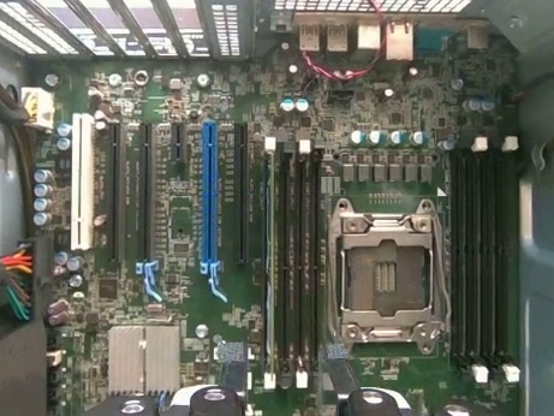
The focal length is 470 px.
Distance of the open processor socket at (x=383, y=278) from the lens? 32.2 centimeters
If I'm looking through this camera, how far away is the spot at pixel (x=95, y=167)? 31.0 centimeters
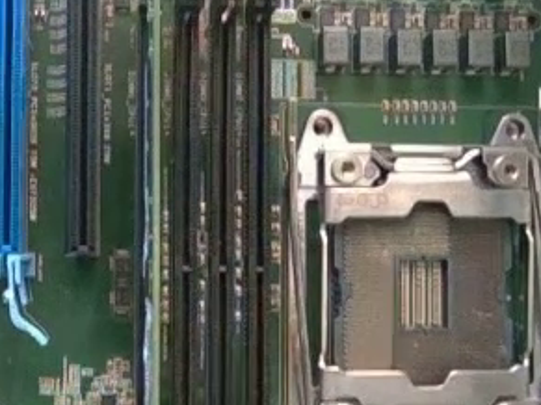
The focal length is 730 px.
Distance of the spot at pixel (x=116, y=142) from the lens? 20.6 centimeters
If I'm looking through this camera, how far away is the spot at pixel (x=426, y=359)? 21.7 centimeters
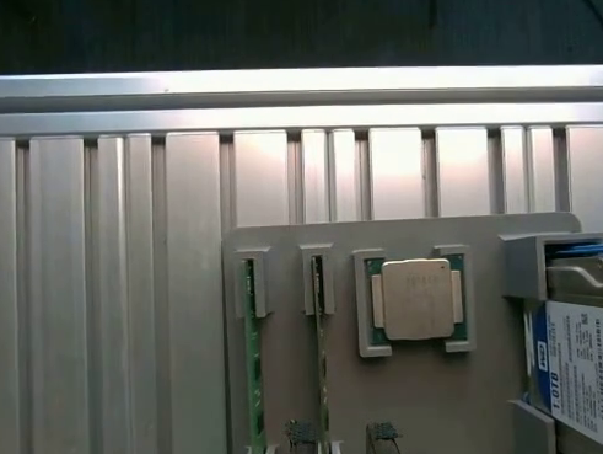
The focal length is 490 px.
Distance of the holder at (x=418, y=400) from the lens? 26.7 centimeters
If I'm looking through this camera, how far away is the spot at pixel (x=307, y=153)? 28.9 centimeters
